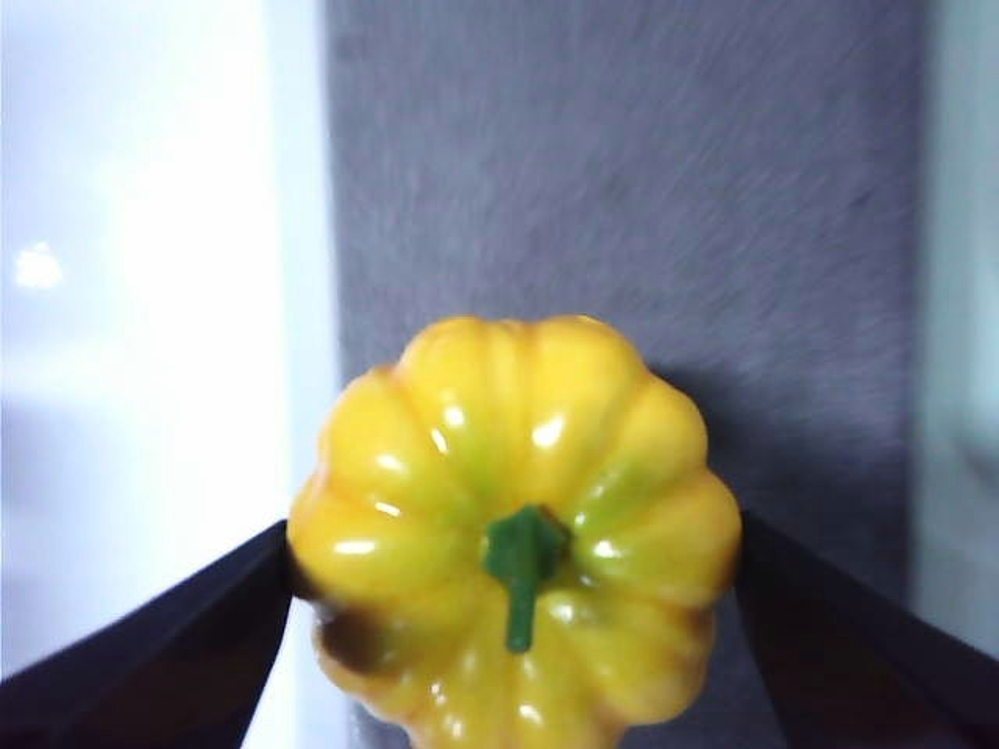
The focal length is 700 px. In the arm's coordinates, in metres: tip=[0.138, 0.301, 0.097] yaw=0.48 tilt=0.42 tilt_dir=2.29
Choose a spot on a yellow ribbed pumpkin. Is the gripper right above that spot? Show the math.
Yellow ribbed pumpkin: pixel (515, 532)
Where the gripper would land: (517, 541)
Error right in the picture ≈ 0.002 m
Error up in the picture ≈ 0.007 m
Picture right, in the arm's axes = (cos(yaw), sin(yaw)) = (cos(0.48), sin(0.48)) = (0.887, 0.462)
Picture up, in the arm's axes = (-sin(yaw), cos(yaw)) = (-0.462, 0.887)
Move = error right × picture right + error up × picture up = 0.002 × (0.887, 0.462) + 0.007 × (-0.462, 0.887) = (-0.001, 0.007) m
New position = tip + move = (0.138, 0.301) + (-0.001, 0.007) = (0.137, 0.308) m
Distance to move = √((-0.001)² + 0.007²) = 0.007 m
Lined up (within 0.02 m)? 0.007 < 0.02, so yes
